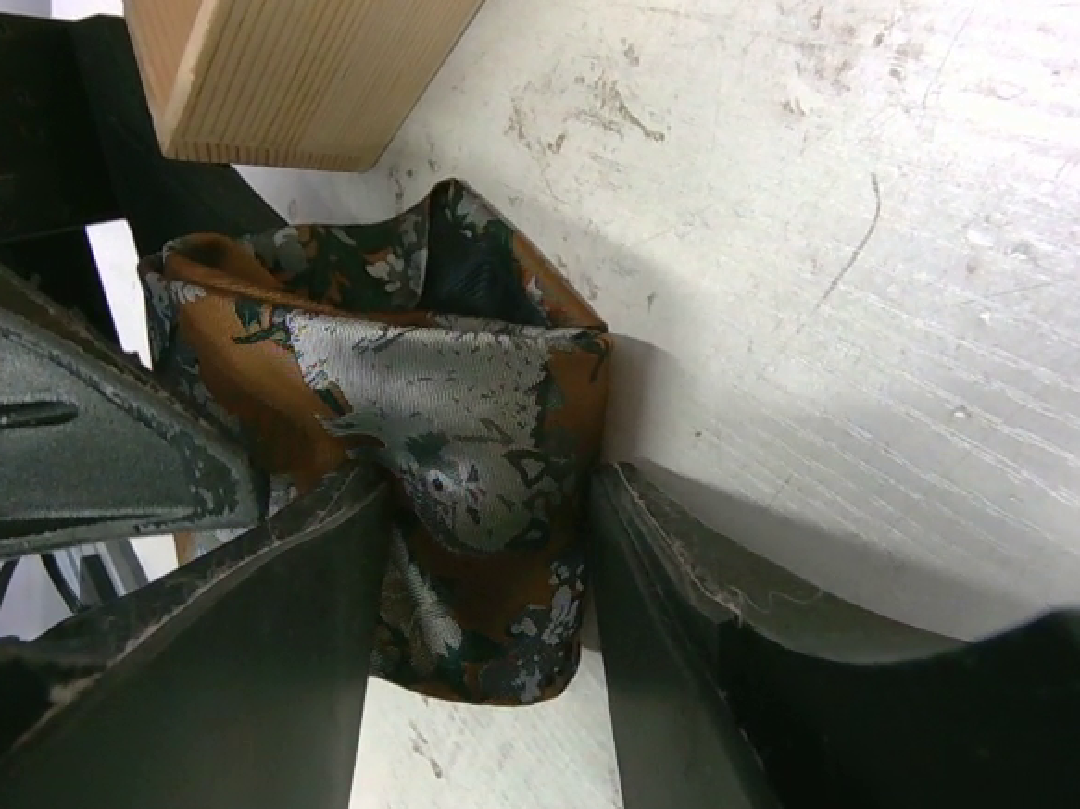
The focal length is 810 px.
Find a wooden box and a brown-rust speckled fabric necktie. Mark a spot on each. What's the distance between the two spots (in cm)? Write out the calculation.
Wooden box: at (299, 26), depth ~ 15.9 cm
Brown-rust speckled fabric necktie: at (391, 341), depth ~ 13.1 cm
Gap in the image plane ~ 6.8 cm
Depth gap = 15.9 - 13.1 = 2.8 cm
Straight-line distance = sqrt(gap in the image plane**2 + depth gap**2) = sqrt(6.8**2 + 2.8**2) = 7.4 cm
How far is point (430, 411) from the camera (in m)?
0.132
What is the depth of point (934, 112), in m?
0.103
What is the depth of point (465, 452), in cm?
13.4
